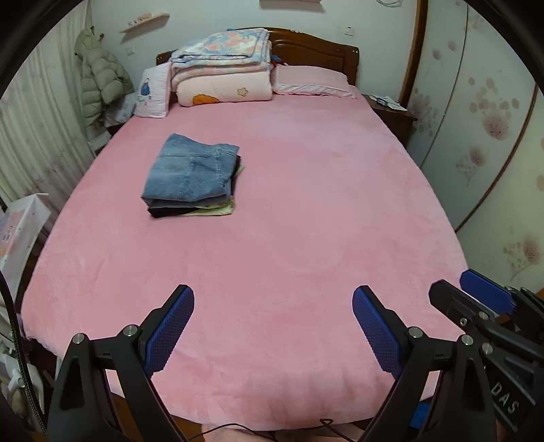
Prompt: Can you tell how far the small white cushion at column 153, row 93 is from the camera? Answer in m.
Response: 0.972 m

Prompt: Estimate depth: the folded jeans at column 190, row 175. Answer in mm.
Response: 586 mm

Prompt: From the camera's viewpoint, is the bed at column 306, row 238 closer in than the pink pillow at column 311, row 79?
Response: yes

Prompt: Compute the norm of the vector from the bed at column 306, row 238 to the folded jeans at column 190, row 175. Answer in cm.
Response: 38.5 cm

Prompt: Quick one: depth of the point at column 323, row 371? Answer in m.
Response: 0.341 m

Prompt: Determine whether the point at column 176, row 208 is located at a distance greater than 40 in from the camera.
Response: no

